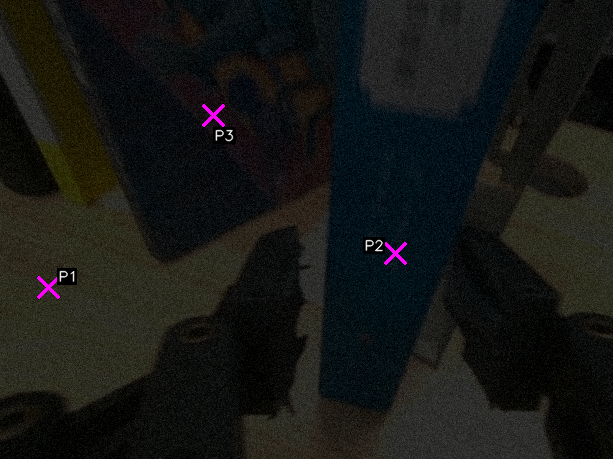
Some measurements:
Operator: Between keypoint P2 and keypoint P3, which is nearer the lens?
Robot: Keypoint P2.
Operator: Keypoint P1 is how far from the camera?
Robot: 191 mm.
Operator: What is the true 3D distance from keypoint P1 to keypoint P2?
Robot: 166 mm.
